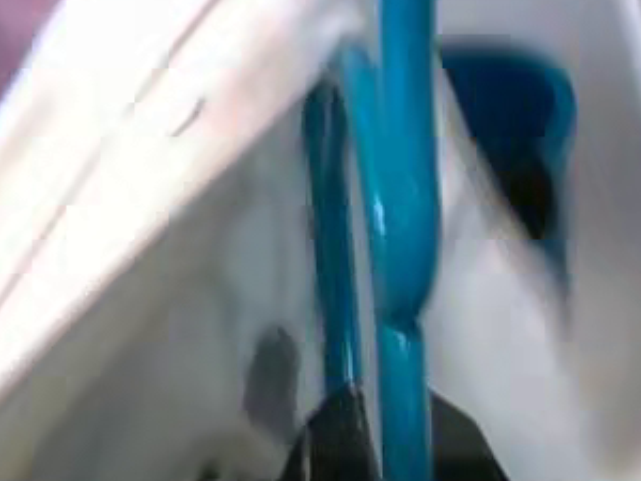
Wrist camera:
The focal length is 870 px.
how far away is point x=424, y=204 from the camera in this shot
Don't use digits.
eight centimetres
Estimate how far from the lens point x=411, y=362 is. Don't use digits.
eight centimetres
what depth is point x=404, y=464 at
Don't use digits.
eight centimetres
